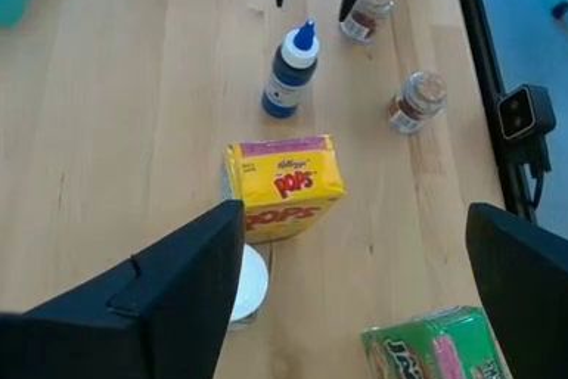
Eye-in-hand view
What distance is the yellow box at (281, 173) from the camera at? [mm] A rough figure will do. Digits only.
284
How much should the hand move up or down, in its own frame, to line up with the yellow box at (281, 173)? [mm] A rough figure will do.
down: 61
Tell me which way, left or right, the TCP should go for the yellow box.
left
